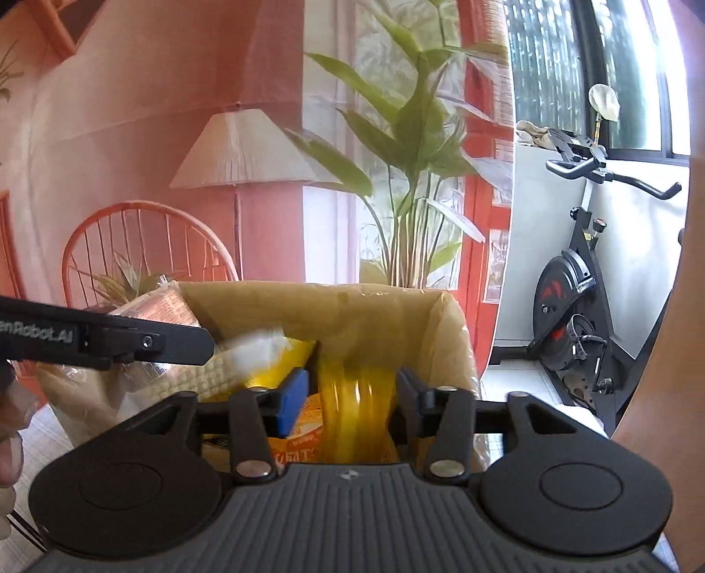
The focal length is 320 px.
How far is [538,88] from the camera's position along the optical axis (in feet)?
4.20

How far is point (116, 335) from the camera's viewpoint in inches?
4.18

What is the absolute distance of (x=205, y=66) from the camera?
39.4cm

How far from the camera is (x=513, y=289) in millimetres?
1444

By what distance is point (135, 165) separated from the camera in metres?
0.43

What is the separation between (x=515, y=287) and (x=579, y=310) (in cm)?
46.9

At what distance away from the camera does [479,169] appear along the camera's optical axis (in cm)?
51.9

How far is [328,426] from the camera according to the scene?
0.710 ft

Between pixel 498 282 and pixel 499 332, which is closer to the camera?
pixel 498 282

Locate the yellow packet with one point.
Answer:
(353,397)

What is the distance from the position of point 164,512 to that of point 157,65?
60.2 cm

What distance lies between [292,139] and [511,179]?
393 millimetres

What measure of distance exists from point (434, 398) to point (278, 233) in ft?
1.52

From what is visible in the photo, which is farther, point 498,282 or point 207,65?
point 498,282

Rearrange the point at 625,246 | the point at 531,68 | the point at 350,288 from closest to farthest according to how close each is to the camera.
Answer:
1. the point at 350,288
2. the point at 625,246
3. the point at 531,68

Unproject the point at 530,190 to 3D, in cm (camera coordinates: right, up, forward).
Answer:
(83.2, 47.1, 129.6)

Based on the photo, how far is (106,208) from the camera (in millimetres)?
446

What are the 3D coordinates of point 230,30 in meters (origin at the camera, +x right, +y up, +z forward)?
(-0.191, 0.421, 0.376)
